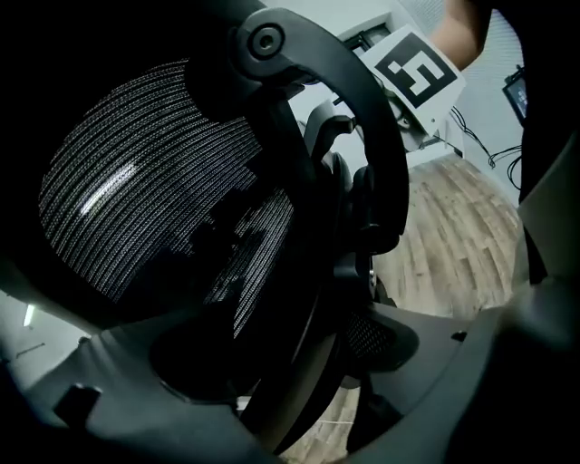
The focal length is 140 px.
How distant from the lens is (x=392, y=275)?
2.837 ft

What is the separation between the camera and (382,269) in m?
0.947

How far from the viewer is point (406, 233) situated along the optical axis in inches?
38.73

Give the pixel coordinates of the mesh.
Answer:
(153, 180)

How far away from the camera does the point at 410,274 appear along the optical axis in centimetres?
77.6

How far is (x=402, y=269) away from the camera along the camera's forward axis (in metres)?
0.834
